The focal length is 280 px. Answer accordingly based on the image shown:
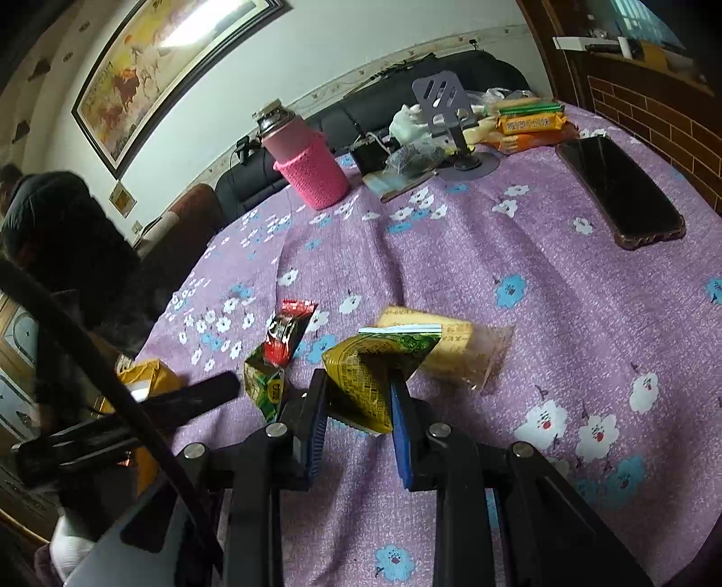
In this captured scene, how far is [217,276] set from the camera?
462mm

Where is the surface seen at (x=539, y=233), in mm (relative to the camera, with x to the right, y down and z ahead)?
(136, -53, 171)

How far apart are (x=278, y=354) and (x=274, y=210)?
41.1 cm

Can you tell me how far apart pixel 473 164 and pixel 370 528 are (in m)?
0.357

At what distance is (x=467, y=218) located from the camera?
216 mm

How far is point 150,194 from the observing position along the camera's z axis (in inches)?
65.18

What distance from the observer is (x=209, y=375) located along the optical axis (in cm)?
27.2

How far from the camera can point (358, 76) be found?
1106 mm

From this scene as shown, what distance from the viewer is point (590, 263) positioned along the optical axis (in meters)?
0.134

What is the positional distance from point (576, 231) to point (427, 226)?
132 mm

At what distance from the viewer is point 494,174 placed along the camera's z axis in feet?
0.817

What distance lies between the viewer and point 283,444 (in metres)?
0.073

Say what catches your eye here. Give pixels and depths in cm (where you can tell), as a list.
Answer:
- phone stand (451, 121): 25.0 cm
- pea packet (261, 384): 17.7 cm
- black phone (618, 190)
- green-yellow snack packet (365, 375): 10.8 cm
- clear-wrapped yellow cake (456, 347)

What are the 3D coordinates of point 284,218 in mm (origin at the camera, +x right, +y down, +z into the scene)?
(-133, -156, 474)

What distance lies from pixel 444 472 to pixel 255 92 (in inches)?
70.55

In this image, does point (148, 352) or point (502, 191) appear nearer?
point (502, 191)

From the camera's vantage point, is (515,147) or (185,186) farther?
(185,186)
